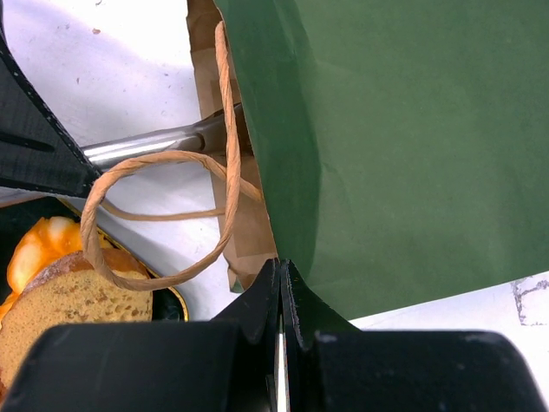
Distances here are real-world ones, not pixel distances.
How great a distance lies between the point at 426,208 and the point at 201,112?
20.8 cm

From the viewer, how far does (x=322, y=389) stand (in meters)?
0.032

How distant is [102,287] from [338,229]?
0.575 ft

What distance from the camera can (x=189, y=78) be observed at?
0.983ft

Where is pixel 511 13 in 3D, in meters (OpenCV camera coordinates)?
(0.213, -0.173, 0.302)

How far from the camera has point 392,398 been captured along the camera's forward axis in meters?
0.029

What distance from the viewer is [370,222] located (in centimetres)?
28.0

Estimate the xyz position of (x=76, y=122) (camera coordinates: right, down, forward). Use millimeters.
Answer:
(-165, -69, 287)

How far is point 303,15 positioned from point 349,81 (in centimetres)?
6.9

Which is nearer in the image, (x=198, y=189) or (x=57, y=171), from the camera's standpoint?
(x=57, y=171)

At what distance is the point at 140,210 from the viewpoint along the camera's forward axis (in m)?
0.281

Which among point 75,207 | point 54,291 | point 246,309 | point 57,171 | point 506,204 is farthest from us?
point 506,204

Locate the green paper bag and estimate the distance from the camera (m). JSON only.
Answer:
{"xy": [388, 128], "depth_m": 0.290}

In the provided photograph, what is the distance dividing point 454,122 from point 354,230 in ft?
0.431

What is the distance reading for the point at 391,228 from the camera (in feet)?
0.920

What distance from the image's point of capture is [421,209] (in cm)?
28.4

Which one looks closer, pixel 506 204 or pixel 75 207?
pixel 75 207

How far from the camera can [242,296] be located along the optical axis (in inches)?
3.89
